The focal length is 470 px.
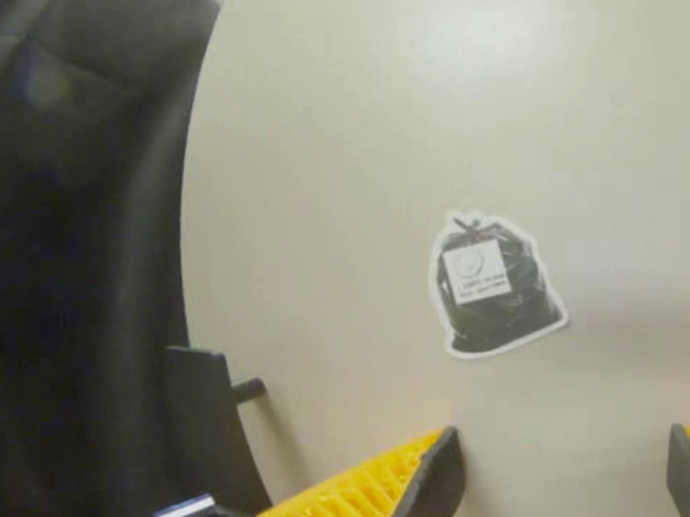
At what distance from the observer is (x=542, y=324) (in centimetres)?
13.1

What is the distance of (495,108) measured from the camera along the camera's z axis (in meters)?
0.14

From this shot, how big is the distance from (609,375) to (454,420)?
54mm

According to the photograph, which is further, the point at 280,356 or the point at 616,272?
the point at 280,356

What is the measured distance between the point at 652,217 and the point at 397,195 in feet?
0.27

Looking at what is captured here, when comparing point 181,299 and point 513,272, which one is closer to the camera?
point 513,272

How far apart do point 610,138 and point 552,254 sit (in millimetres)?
46

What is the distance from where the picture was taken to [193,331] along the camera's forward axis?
206 millimetres

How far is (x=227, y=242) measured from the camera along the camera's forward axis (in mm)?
195

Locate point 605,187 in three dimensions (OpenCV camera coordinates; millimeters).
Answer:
(76, -25, 122)

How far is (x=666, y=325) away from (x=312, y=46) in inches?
7.22

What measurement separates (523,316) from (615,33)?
11.6cm

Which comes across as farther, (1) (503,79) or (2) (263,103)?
(2) (263,103)

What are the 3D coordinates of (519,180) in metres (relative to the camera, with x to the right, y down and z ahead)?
(0.053, -0.028, 0.136)

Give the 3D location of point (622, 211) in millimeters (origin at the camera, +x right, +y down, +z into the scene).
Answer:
(81, -16, 120)

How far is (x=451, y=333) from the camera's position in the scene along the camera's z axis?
0.14 meters

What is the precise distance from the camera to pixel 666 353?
0.11 metres

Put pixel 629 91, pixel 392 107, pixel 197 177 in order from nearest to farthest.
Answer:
pixel 629 91
pixel 392 107
pixel 197 177

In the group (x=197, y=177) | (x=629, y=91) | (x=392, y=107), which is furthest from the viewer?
(x=197, y=177)

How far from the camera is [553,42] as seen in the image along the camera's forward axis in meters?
0.13

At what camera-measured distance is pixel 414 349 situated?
151 millimetres

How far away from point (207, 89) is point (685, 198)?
216 mm

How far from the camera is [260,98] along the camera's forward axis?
0.636ft
